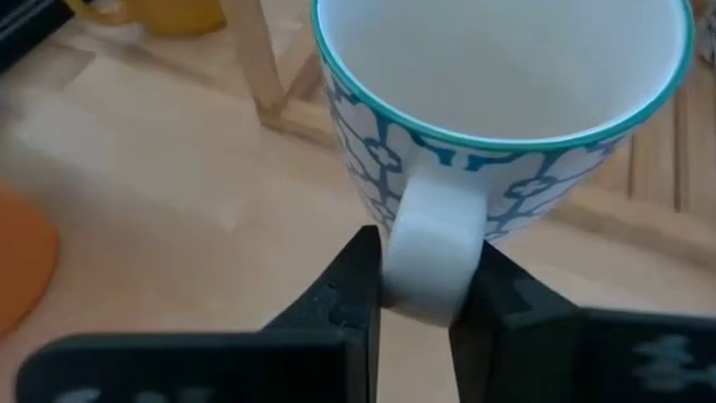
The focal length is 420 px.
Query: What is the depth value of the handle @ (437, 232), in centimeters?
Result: 7.7
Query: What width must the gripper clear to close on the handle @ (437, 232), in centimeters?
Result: 1.7
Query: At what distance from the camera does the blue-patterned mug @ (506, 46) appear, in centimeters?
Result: 12.2
